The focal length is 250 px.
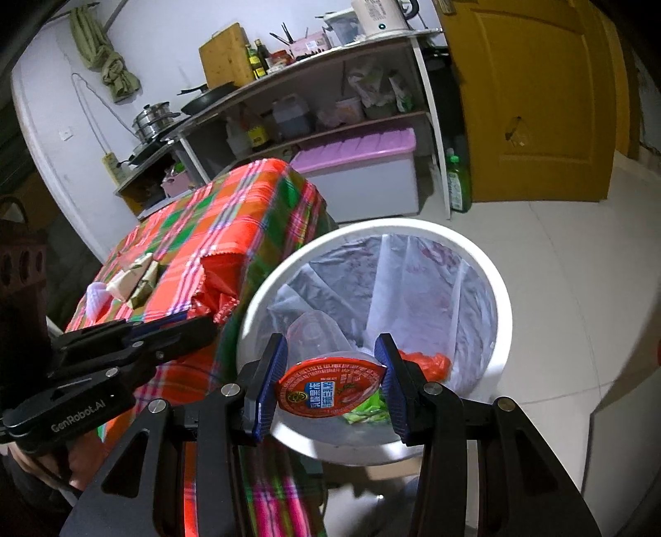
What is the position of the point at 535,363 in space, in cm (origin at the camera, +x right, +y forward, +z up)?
(54.2, 47.3, -22.3)

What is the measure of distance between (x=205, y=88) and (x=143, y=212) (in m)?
0.882

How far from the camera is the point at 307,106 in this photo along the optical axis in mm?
1023

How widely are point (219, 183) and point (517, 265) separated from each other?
90.3 centimetres

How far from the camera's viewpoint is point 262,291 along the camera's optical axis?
0.269 m

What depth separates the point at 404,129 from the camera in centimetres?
91.6

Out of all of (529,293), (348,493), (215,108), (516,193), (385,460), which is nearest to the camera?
(385,460)

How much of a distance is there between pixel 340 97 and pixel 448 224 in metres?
0.809

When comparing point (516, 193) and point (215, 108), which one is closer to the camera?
point (215, 108)

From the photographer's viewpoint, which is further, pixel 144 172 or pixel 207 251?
pixel 144 172

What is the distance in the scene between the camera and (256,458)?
0.588 feet

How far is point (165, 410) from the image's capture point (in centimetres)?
6.2

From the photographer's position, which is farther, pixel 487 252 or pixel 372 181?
pixel 372 181

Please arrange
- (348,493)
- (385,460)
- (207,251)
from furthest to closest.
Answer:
(348,493)
(207,251)
(385,460)

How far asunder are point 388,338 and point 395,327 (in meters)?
0.248

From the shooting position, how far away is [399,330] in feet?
1.138

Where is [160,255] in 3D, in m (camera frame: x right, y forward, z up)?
(-0.277, 0.351, 0.036)

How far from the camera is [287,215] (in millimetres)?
410

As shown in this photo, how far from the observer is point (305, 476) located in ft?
0.686

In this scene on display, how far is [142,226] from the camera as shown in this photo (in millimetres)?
558

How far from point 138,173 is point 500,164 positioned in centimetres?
175.7

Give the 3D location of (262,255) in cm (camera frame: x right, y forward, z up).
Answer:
(-8.1, 30.3, 2.8)

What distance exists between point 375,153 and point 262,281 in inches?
29.22
